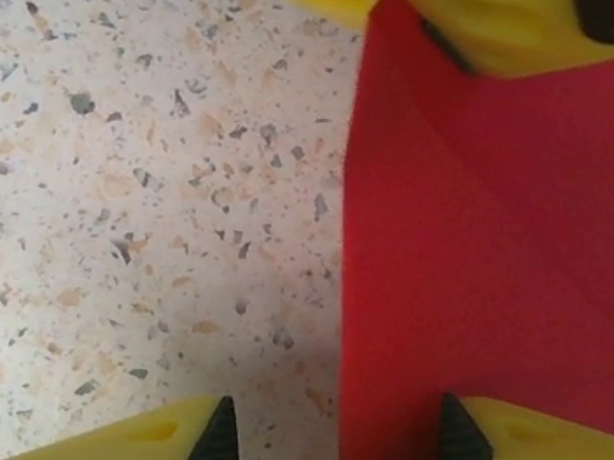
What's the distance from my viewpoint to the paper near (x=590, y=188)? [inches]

4.6 inches from the camera.

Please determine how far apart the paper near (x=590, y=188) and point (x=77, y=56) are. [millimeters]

88 millimeters or so.

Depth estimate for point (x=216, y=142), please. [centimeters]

Its depth is about 11.4 centimeters.

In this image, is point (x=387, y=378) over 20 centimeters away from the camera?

nope

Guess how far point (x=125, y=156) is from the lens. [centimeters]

11.1 centimeters, roughly.

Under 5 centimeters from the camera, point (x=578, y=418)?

nope

